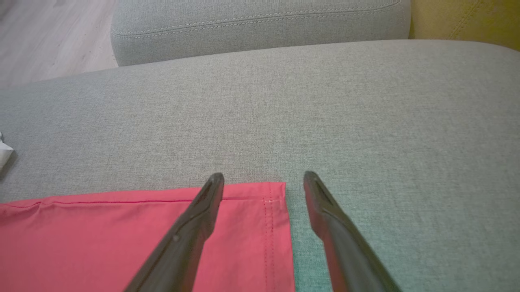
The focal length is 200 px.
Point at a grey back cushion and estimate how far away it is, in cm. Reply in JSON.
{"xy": [260, 28], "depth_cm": 31.7}
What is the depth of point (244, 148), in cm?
16.9
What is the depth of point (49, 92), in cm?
24.4
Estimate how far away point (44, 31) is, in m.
1.02
